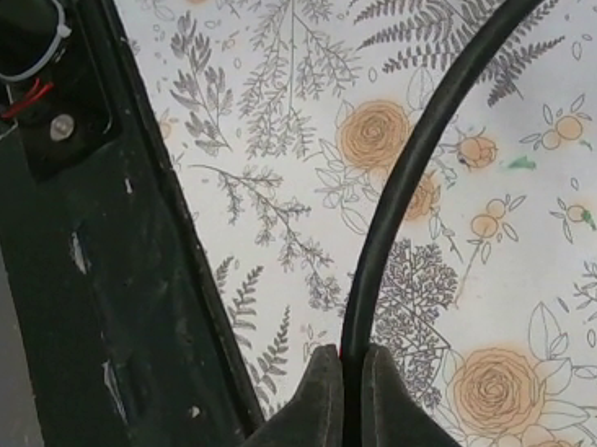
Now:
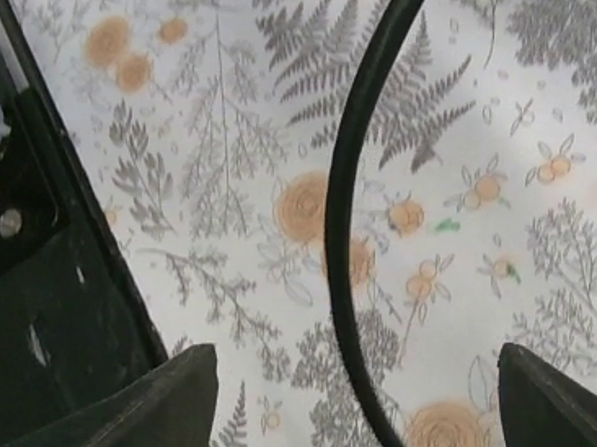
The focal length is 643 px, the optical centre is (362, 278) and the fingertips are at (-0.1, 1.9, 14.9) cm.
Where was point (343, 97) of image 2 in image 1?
[423, 23]
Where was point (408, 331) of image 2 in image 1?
[468, 271]
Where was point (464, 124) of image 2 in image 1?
[550, 60]
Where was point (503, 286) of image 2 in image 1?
[576, 232]
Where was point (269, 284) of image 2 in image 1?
[325, 210]
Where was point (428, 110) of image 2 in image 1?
[512, 42]
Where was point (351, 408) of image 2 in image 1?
[399, 344]
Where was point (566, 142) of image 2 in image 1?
out of view
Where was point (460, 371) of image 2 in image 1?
[521, 316]
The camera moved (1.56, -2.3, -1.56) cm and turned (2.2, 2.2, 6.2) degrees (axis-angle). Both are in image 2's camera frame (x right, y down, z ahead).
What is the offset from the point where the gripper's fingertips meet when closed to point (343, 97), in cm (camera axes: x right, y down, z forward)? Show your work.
In image 1: (423, 23)
Lens distortion: small
With the camera's turn undone = (423, 23) rotated by (-2.2, -2.2, -6.2) degrees = (371, 48)
Disparity in y = 48 - 97 = -49 px
Pixels from centre = 48 - 278 = -230 px
Depth = (focal length × move down - pixels from centre × move ahead) / disparity = (643 × (-2.3) - (-230) × (-1.56)) / (-49) = (-1478.9 - 358.8) / (-49) = -1837.7 / (-49) = 37.5 cm
Right of the camera = (x - centre x) × depth / focal length = (343 - 362) × 37.5 / 643 = -1.1 cm
Down from the camera = (y - centre y) × depth / focal length = (97 - 278) × 37.5 / 643 = -10.6 cm
Offset = (right, down, depth) - fingertips = (-1.1, -10.6, 37.5) - (-0.1, 1.9, 14.9) = (-1.0, -12.5, 22.6) cm
Between the fingers? no
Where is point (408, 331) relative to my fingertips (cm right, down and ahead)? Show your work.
In image 1: (468, 271)
Lens distortion: small
With the camera's turn undone = (468, 271) rotated by (-2.2, -2.2, -6.2) degrees = (443, 286)
Disparity in y = 286 - 331 = -45 px
Pixels from centre = 286 - 278 = 8 px
Depth = (focal length × move down - pixels from centre × move ahead) / disparity = (643 × (-2.3) - 8 × (-1.56)) / (-45) = (-1478.9 - (-12.48)) / (-45) = -1466.42 / (-45) = 32.6 cm
Right of the camera = (x - centre x) × depth / focal length = (408 - 362) × 32.6 / 643 = 2.3 cm
Down from the camera = (y - centre y) × depth / focal length = (331 - 278) × 32.6 / 643 = 2.7 cm
Offset = (right, down, depth) - fingertips = (2.3, 2.7, 32.6) - (-0.1, 1.9, 14.9) = (2.4, 0.8, 17.7) cm
Between the fingers? no
